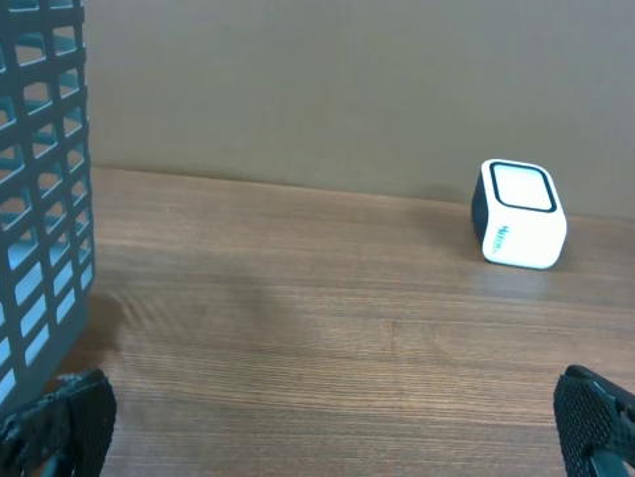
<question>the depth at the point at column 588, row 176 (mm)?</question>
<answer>about 610 mm</answer>
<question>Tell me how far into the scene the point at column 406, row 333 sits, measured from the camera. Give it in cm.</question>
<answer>about 37.5 cm</answer>
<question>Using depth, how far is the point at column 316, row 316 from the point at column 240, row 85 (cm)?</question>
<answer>about 33.8 cm</answer>
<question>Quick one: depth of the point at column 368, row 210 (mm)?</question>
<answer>about 587 mm</answer>
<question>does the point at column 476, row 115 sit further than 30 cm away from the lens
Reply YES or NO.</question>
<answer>YES</answer>
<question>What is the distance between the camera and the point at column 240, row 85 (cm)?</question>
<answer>about 56.5 cm</answer>
